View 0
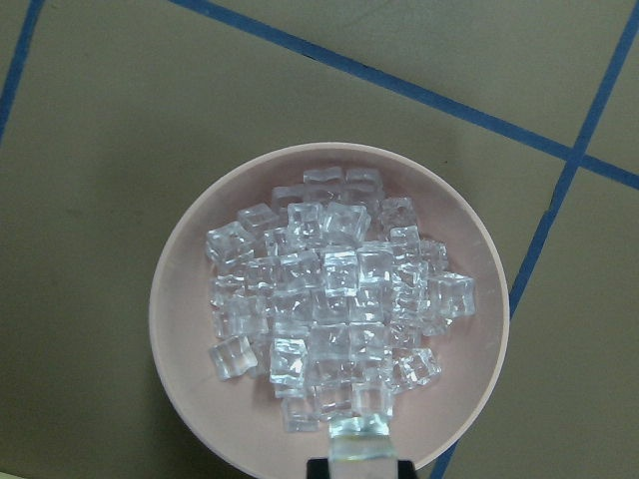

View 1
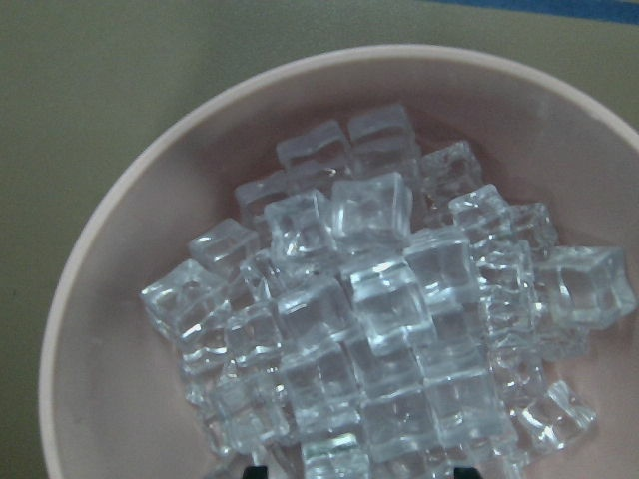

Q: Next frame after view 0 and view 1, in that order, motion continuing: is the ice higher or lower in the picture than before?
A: higher
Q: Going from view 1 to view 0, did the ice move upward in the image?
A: no
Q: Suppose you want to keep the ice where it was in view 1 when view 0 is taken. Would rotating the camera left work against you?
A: no
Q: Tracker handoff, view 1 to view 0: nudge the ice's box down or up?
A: down
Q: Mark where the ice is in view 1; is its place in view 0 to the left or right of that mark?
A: left
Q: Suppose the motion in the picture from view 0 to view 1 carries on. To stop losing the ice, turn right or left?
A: right
